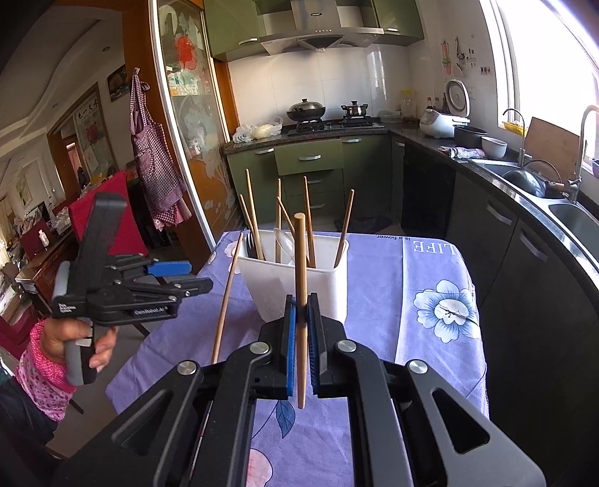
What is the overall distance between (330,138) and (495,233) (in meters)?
1.291

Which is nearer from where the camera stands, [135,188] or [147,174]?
[147,174]

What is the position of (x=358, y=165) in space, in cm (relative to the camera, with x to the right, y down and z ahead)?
(46.0, -62.1, 163.2)

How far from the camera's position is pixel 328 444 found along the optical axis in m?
0.206

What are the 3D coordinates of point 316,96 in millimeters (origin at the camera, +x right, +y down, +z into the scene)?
(174, -1392, 1800)

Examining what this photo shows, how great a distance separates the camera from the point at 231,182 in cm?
181.0

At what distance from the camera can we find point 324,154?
151.9 cm

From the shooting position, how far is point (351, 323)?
1.175 ft

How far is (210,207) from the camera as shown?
4.727ft

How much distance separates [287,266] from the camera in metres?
0.259

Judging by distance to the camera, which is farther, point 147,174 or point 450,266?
point 147,174

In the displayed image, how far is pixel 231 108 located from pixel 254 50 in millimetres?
598

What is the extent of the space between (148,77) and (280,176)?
1.219 metres

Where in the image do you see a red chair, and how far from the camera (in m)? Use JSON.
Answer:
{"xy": [131, 223], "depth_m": 1.112}

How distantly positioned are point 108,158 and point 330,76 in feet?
9.405

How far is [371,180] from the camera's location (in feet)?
5.586

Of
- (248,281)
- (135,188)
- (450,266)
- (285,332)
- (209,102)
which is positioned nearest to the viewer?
(285,332)

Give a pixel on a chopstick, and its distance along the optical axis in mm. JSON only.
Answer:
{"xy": [300, 277], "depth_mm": 118}

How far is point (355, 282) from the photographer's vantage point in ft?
1.416
